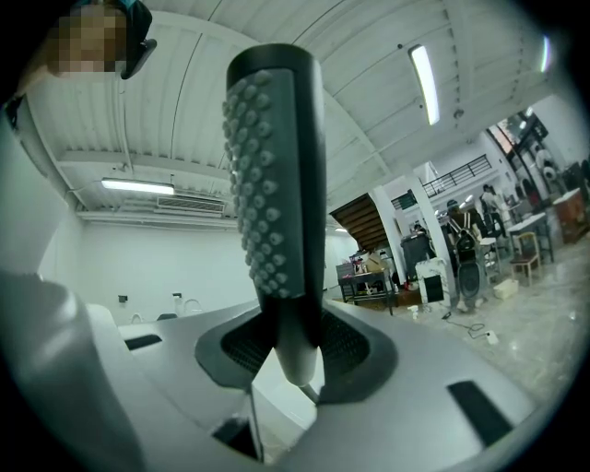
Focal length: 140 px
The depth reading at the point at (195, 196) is 7.1 ft.
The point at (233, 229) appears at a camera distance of 10.7 ft.
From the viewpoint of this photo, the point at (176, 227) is 8.1 ft away.
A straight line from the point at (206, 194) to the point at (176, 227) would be 3.7 ft long.
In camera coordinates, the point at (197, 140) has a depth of 4.3 ft.
